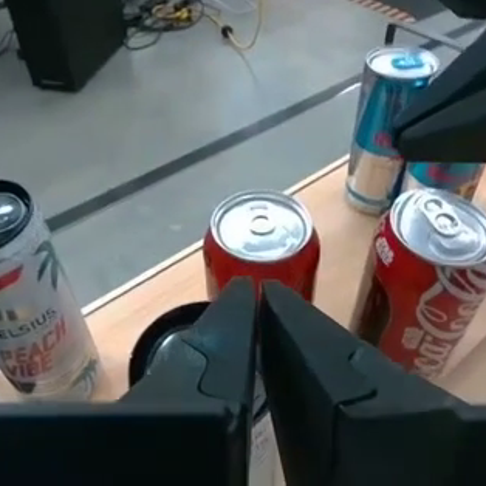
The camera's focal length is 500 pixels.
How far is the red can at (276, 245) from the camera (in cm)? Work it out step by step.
Real span: about 6.1 cm
Opposite edges: (203, 244), (319, 247)
Span in the image = sqrt((319 - 203)^2 + (247 - 244)^2) = 116 px
Depth = focal length * real span / span in the image = 500 * 6.1 / 116 = 26.3 cm
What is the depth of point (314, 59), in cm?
248.8
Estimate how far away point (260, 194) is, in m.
0.285
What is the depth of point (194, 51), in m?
2.634
